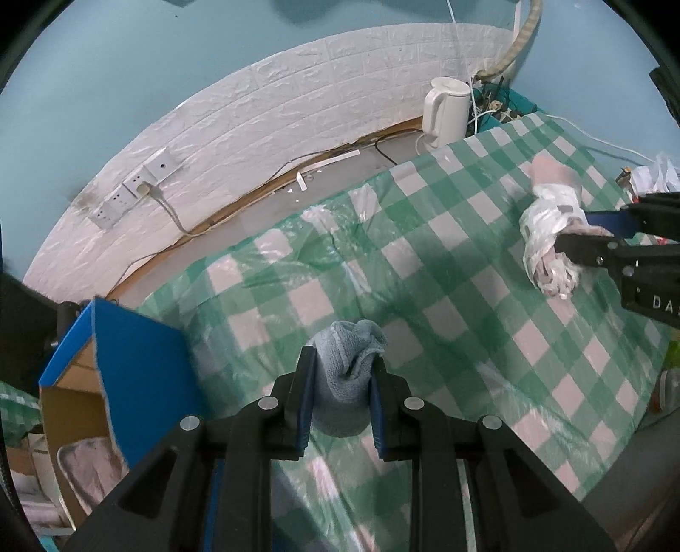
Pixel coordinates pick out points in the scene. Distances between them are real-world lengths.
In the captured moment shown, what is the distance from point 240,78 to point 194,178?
31.8cm

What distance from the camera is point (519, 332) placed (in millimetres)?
193

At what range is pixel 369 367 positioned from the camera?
3.96 inches

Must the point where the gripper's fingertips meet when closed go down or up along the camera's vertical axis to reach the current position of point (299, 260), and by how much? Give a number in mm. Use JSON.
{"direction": "up", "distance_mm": 58}

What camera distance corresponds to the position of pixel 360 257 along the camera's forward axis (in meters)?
0.235

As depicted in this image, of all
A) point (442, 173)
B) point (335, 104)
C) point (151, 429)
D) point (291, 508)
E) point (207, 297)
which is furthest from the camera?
point (335, 104)

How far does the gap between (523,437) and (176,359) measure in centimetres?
31.9

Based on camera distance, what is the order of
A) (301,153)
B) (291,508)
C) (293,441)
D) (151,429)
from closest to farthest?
1. (293,441)
2. (151,429)
3. (291,508)
4. (301,153)

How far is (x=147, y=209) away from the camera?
0.606 meters

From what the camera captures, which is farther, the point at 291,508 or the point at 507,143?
the point at 507,143

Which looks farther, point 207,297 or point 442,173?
point 442,173

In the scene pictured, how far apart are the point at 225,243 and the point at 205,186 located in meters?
0.193

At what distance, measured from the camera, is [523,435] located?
0.152 meters

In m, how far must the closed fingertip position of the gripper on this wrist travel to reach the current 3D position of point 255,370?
0.099

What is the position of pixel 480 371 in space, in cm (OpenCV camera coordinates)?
(11.9, 7.1, 18.7)

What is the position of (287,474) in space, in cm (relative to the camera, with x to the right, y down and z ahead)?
(-3.9, 14.5, 15.9)

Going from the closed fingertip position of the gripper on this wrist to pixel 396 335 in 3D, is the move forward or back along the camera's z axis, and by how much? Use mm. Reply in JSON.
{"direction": "forward", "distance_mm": 78}

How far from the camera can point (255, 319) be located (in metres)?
0.218

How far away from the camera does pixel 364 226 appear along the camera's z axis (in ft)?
0.796

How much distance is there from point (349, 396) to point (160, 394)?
163mm

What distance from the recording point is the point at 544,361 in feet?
0.577

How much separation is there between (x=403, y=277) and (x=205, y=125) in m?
0.632

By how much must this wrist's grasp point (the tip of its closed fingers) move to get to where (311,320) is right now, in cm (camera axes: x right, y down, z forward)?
(-2.2, -0.6, 8.7)

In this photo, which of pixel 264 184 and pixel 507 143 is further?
pixel 264 184

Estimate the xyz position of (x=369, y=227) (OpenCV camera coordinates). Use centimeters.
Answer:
(2.9, -5.5, 24.2)

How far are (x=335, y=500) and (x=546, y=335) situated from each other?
23.2 centimetres

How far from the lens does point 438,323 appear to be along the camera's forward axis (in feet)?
0.685
